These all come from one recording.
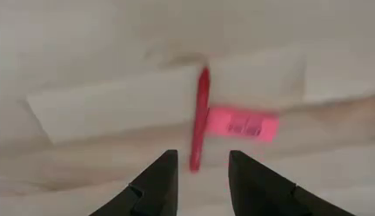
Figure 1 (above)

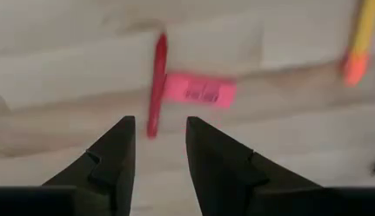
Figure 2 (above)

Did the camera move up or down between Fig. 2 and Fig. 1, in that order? Up.
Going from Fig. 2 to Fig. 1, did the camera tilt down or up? Up.
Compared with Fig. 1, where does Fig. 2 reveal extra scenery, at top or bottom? Bottom.
